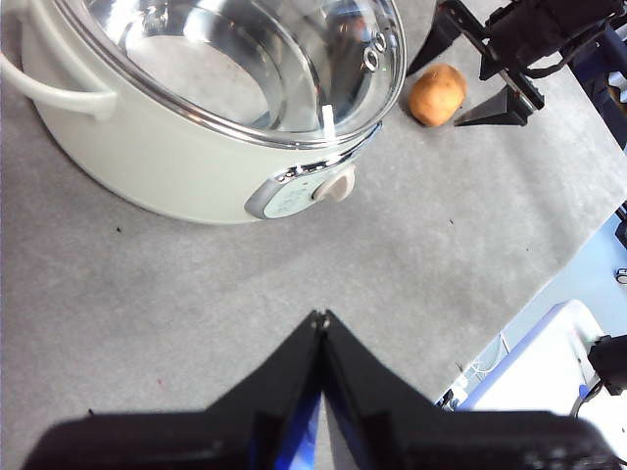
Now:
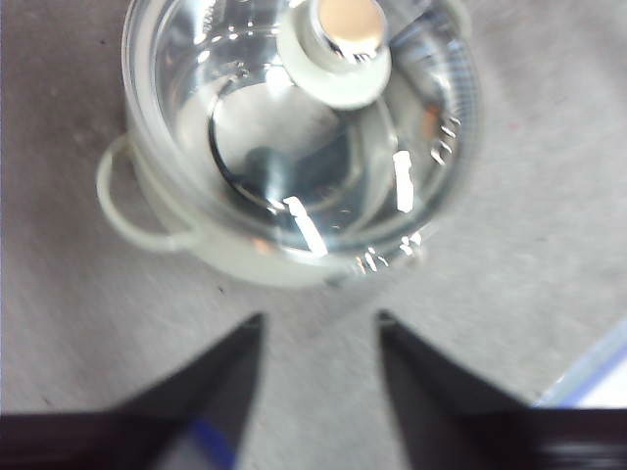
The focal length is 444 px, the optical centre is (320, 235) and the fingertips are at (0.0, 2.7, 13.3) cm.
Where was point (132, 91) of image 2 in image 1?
out of view
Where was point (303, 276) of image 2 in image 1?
[226, 189]
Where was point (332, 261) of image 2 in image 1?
[260, 151]
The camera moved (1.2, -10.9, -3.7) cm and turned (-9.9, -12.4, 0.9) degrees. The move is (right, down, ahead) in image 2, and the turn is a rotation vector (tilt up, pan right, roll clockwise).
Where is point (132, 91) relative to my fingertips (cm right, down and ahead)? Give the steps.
In image 1: out of view, so can't triangulate
Depth by eye ≈ 25.9 cm
Right of the camera = (x − centre x) × depth ÷ focal length = (132 − 320) × 25.9 ÷ 444 = -11.0 cm
Down from the camera = (y − centre y) × depth ÷ focal length = (91 − 235) × 25.9 ÷ 444 = -8.4 cm
From the fingertips = (right, down, depth) − fingertips = (-11.0, -8.4, 25.9) − (0.0, 2.7, 13.3) = (-11.0, -11.1, 12.6) cm
If I closed now, would that point be between the fingertips? no
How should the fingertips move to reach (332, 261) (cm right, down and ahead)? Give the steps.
In image 1: (260, 151)
Lens distortion: small
With the camera's turn undone = (260, 151) rotated by (9.9, 12.4, -0.9) degrees = (354, 69)
Parallax in y = 69 − 261 = -192 px
Pixels from centre = 69 − 235 = -166 px
Depth = (focal length × move down − pixels from centre × move ahead) ÷ parallax = (444 × (-10.9) − (-166) × (-3.7)) ÷ (-192) = (-4839.6 − 614.2) ÷ (-192) = -5453.8 ÷ (-192) = 28.4 cm
Right of the camera = (x − centre x) × depth ÷ focal length = (332 − 320) × 28.4 ÷ 444 = 0.8 cm
Down from the camera = (y − centre y) × depth ÷ focal length = (261 − 235) × 28.4 ÷ 444 = 1.7 cm
From the fingertips = (right, down, depth) − fingertips = (0.8, 1.7, 28.4) − (0.0, 2.7, 13.3) = (0.8, -1.0, 15.1) cm
If I closed now, would that point be between the fingertips? no
